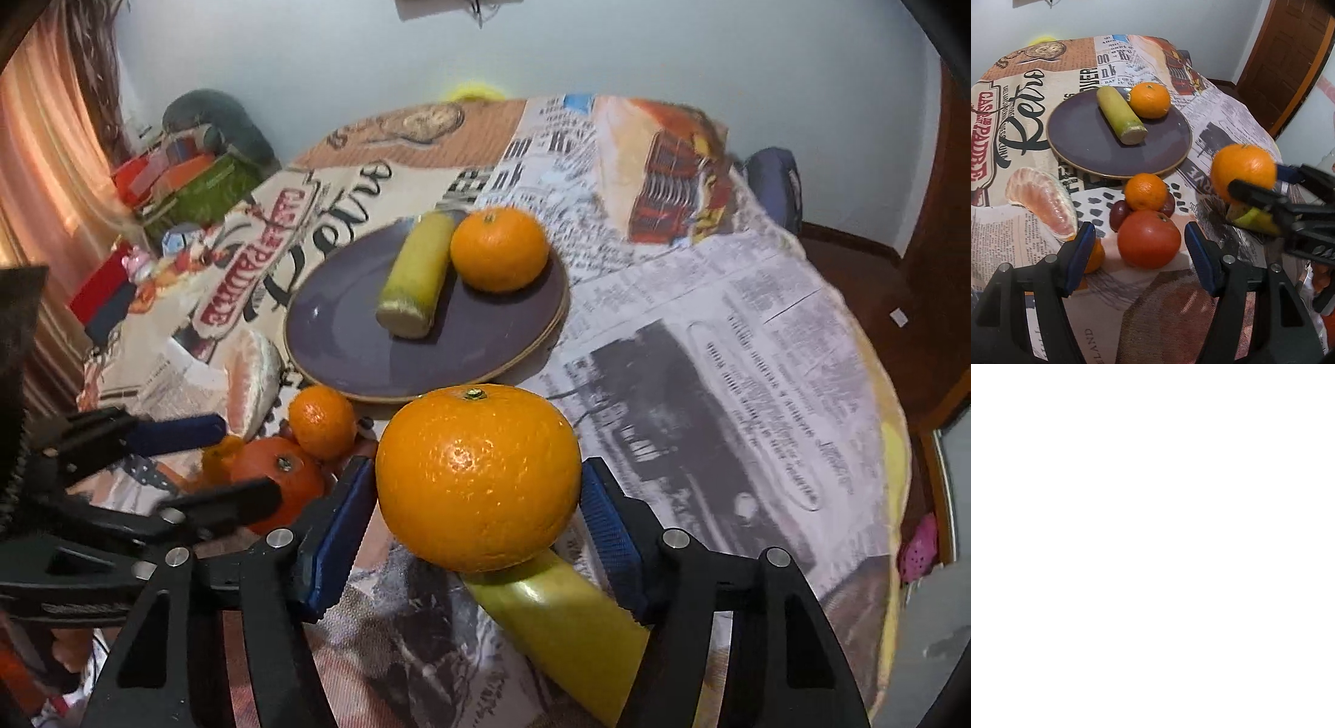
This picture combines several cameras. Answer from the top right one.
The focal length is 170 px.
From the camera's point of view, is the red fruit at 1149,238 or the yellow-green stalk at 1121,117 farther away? yellow-green stalk
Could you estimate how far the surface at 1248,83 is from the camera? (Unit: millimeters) 1611
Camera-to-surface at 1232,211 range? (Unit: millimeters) 174
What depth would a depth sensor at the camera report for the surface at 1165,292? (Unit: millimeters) 125
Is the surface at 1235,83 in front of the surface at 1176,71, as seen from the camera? No.
